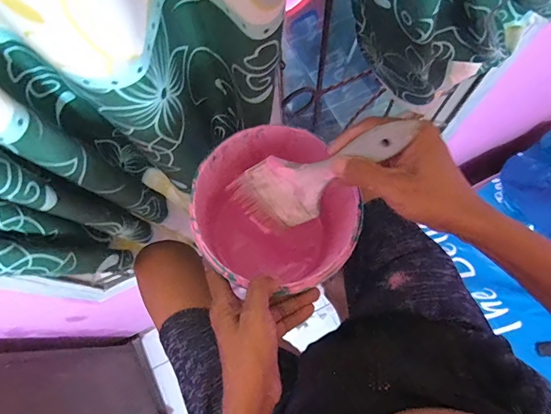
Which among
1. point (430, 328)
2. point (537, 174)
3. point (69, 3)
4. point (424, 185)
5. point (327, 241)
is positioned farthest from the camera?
point (537, 174)

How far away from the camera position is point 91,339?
1.55 metres

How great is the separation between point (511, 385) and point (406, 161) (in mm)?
270

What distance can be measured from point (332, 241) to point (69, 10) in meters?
0.35

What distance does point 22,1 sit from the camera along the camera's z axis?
0.711 ft

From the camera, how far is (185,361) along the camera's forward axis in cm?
44.4

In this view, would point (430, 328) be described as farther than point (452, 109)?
No

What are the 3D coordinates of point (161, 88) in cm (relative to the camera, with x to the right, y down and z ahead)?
(-10.0, -10.3, 34.1)

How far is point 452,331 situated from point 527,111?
1.74 meters

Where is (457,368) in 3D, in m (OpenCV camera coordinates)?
(0.183, 0.162, 0.391)

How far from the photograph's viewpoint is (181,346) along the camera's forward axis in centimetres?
45.0

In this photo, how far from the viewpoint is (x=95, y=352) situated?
5.083 feet

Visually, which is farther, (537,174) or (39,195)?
(537,174)

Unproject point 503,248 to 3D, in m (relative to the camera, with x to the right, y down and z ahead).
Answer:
(0.174, 0.031, 0.298)

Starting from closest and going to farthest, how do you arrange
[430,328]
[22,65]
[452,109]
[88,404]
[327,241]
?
1. [22,65]
2. [430,328]
3. [327,241]
4. [452,109]
5. [88,404]

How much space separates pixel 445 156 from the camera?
0.971ft

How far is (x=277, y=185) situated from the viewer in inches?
14.48

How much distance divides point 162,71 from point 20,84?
0.13 m

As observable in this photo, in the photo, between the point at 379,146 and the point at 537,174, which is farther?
the point at 537,174

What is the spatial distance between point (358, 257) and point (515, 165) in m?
1.58

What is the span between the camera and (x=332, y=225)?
486mm

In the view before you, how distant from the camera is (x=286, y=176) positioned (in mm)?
355

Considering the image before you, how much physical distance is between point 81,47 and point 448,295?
421 mm
